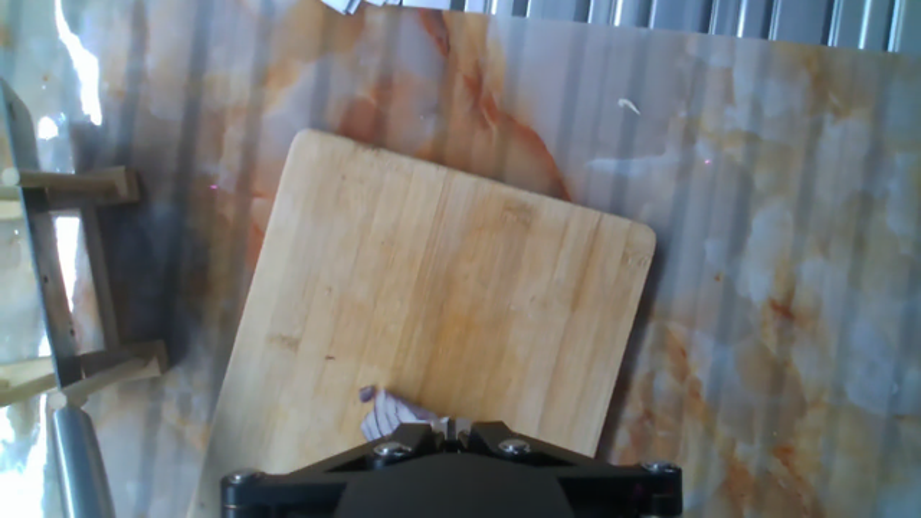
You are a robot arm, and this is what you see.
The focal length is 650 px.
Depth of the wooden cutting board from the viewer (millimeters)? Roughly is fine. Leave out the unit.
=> 405
